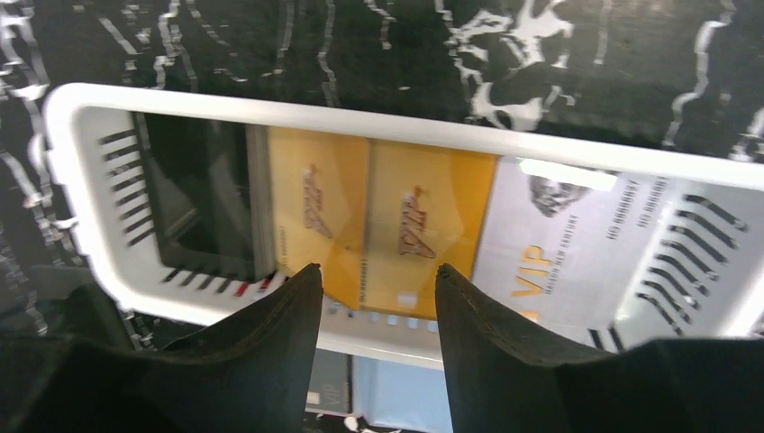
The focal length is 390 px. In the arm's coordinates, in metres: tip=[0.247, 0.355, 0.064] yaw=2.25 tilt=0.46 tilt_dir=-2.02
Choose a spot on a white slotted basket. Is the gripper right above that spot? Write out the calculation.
White slotted basket: at (94, 157)
Going straight down, the gripper lands at: (388, 242)
Error right in the picture ≈ -0.123 m
Error up in the picture ≈ 0.036 m
Picture right, in the arm's axes = (cos(yaw), sin(yaw)) = (cos(2.25), sin(2.25)) = (-0.628, 0.778)
Picture up, in the arm's axes = (-sin(yaw), cos(yaw)) = (-0.778, -0.628)
Move = error right * picture right + error up * picture up = -0.123 * (-0.628, 0.778) + 0.036 * (-0.778, -0.628) = (0.049, -0.118) m
Goal = tip + move = (0.247, 0.355) + (0.049, -0.118) = (0.296, 0.237) m
Length of the move = sqrt(0.049^2 + (-0.118)^2) = 0.128 m
Lined up (within 0.02 m)? 0.128 >= 0.02, so no
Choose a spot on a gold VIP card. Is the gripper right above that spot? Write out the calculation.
Gold VIP card: at (431, 180)
Going straight down, the gripper lands at: (388, 242)
Error right in the picture ≈ 0.017 m
Error up in the picture ≈ 0.030 m
Picture right, in the arm's axes = (cos(yaw), sin(yaw)) = (cos(2.25), sin(2.25)) = (-0.628, 0.778)
Picture up, in the arm's axes = (-sin(yaw), cos(yaw)) = (-0.778, -0.628)
Move = error right * picture right + error up * picture up = 0.017 * (-0.628, 0.778) + 0.030 * (-0.778, -0.628) = (-0.034, -0.006) m
Goal = tip + move = (0.247, 0.355) + (-0.034, -0.006) = (0.213, 0.349) m
Length of the move = sqrt((-0.034)^2 + (-0.006)^2) = 0.035 m
Lined up (within 0.02 m)? 0.035 >= 0.02, so no
